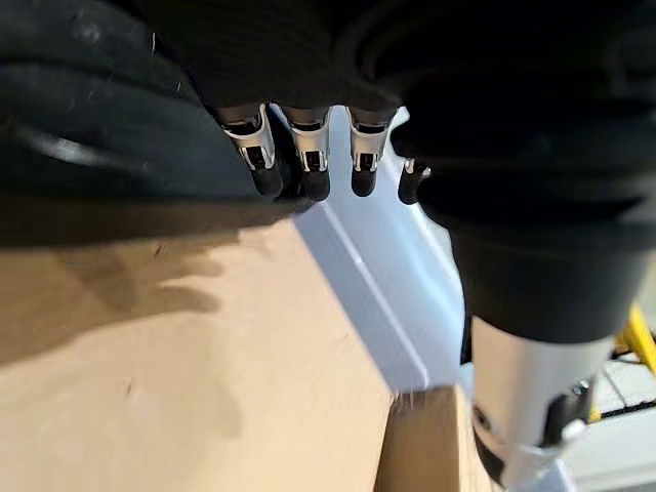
Input: At what distance from the camera does the point at 357,122 appear (mm)?
Output: 135 mm.
Input: At what distance from the camera does the point at 495,237 appear (mm)?
Output: 55 mm.
Input: At what distance from the camera does the point at 182,159 appear (mm)?
Output: 170 mm.
Input: At what distance from the camera does the point at 361,94 appear (mm)?
Output: 78 mm.
Input: At what distance from the camera does the point at 241,103 appear (mm)?
Output: 90 mm.
Input: At what distance from the camera does the point at 112,166 appear (mm)?
Output: 138 mm.
Input: Camera distance of the point at 186,173 (mm)?
Output: 166 mm.
